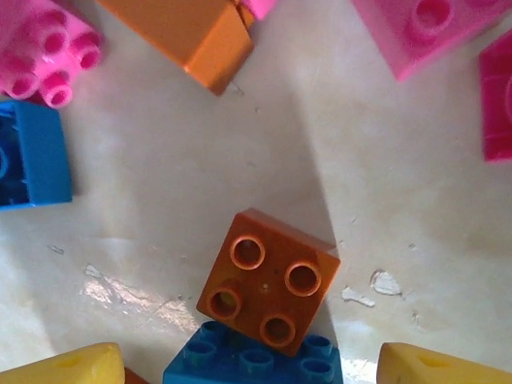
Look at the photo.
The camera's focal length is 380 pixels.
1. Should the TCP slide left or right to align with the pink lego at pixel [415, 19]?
The answer is right.
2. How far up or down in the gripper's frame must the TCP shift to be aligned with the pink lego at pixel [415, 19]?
The gripper should go 0.076 m up.
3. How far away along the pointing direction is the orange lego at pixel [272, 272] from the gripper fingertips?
Roughly 0.019 m.
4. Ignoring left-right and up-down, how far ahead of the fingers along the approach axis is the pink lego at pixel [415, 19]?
Roughly 0.030 m.
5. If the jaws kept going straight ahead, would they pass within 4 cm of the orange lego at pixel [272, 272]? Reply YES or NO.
YES
